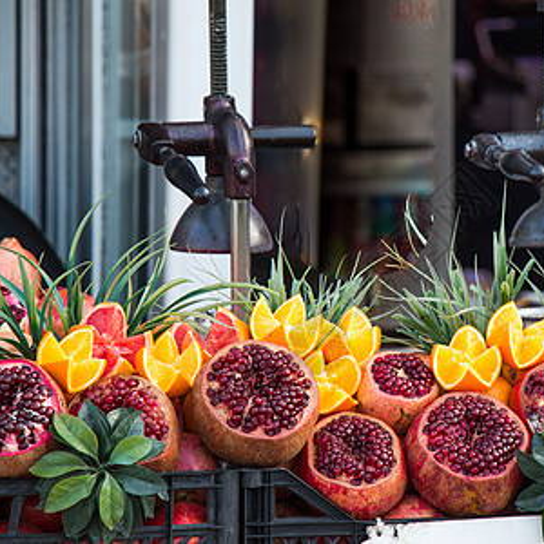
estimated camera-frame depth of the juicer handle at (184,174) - 1.5 metres
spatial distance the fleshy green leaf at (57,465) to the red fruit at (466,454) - 0.3 metres
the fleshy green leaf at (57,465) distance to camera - 1.2 metres
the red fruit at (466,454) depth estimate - 1.3 metres
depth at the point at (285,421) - 1.3 metres
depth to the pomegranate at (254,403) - 1.3 metres
